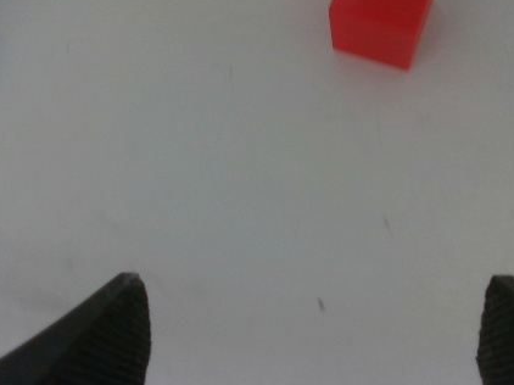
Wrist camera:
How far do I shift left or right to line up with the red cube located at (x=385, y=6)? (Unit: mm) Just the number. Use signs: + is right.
47
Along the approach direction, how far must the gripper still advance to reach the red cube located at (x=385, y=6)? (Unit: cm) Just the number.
21.3
